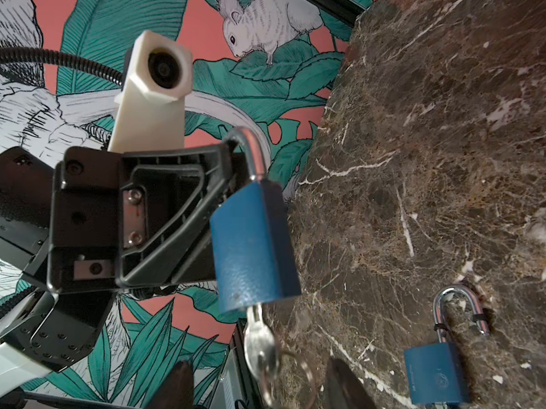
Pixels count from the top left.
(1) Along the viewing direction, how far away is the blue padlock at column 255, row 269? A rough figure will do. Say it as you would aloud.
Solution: eight centimetres
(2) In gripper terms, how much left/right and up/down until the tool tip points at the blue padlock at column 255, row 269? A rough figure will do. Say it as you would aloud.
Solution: right: zero centimetres; up: three centimetres
